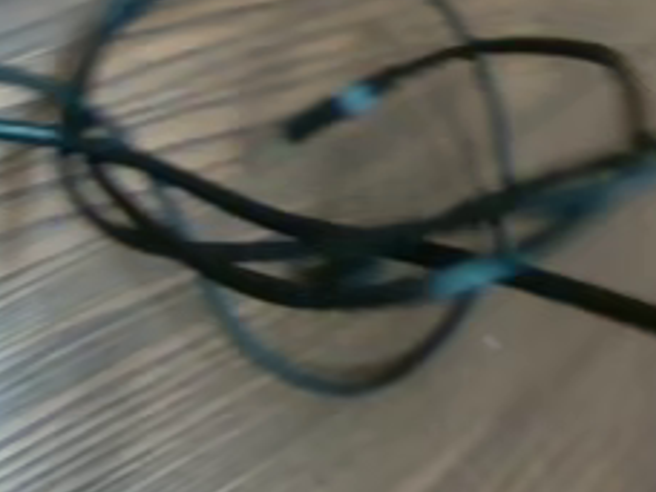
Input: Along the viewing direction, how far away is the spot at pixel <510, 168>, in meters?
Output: 0.347 m
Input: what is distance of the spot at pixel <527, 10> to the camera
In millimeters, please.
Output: 363 mm
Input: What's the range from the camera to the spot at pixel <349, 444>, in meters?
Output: 0.293 m
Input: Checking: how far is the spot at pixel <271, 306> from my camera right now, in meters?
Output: 0.282 m
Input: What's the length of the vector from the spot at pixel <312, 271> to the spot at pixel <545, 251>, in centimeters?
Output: 10.4 cm
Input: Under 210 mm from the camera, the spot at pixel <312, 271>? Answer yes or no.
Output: no
